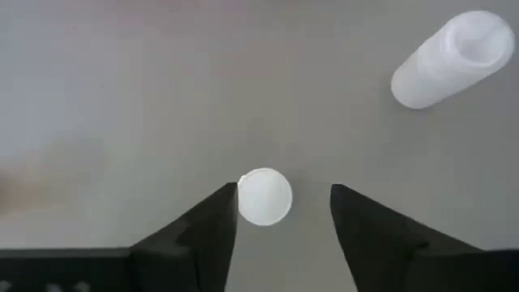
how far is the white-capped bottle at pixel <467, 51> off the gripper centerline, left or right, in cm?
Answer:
right by 8.7 cm
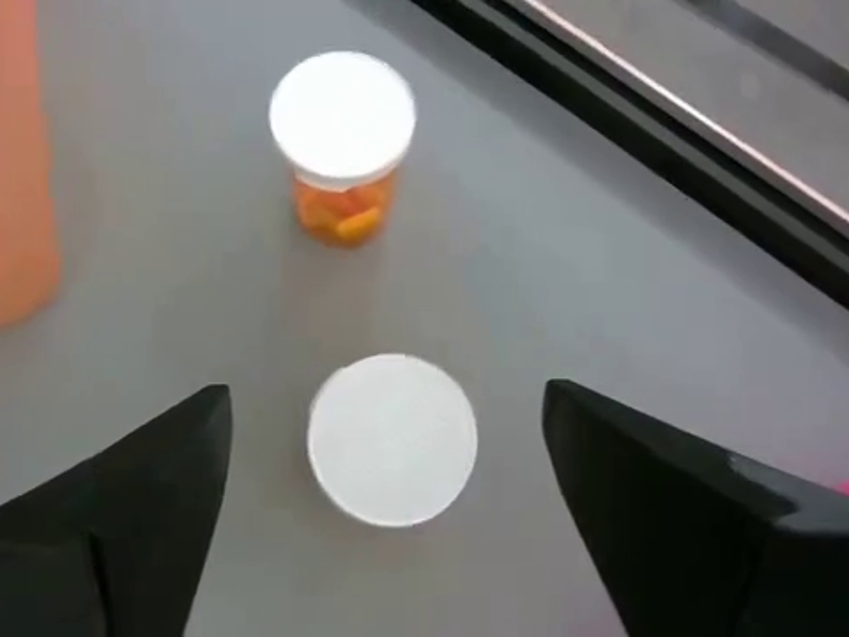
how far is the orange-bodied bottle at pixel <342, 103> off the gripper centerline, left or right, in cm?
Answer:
left by 1.2 cm
